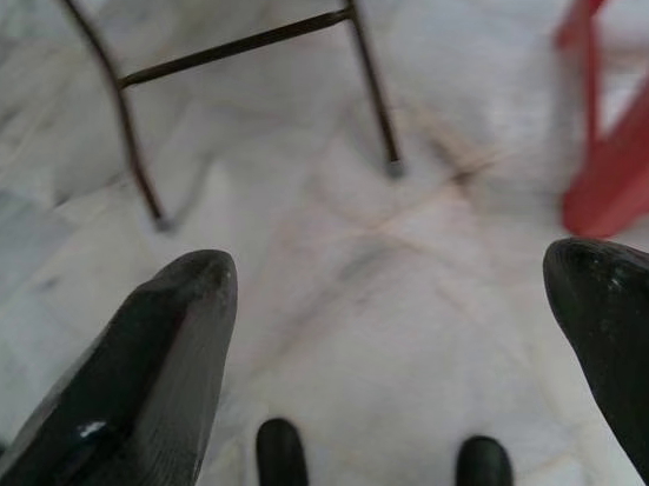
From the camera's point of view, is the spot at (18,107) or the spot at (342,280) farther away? It would be the spot at (18,107).
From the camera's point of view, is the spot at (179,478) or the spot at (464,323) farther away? It would be the spot at (464,323).
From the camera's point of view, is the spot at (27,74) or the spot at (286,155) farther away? It would be the spot at (27,74).
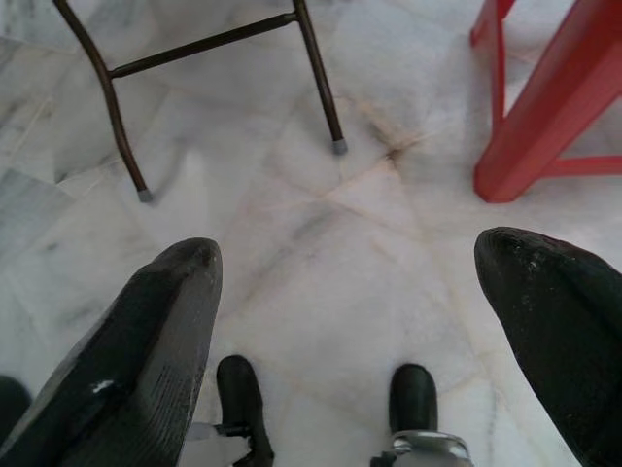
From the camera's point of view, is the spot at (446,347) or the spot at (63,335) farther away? It would be the spot at (63,335).
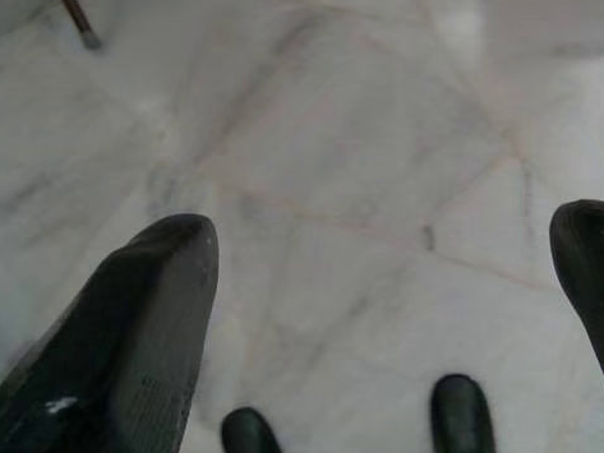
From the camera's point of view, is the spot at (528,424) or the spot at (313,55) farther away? It would be the spot at (313,55).
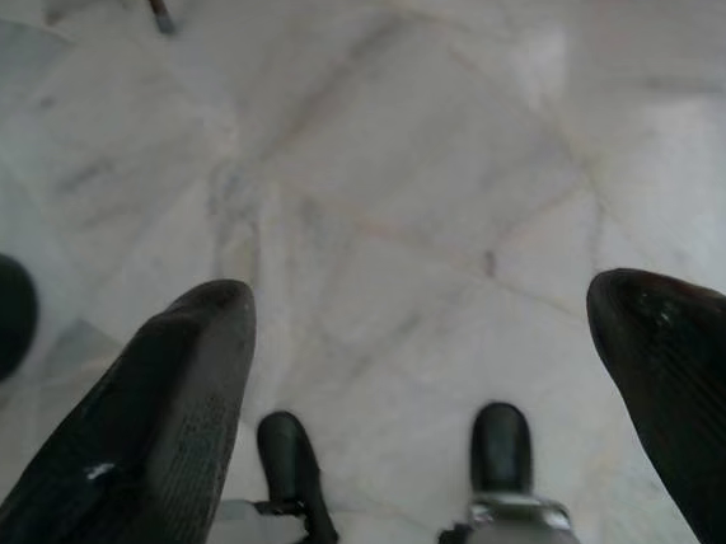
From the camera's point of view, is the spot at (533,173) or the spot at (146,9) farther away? It would be the spot at (146,9).
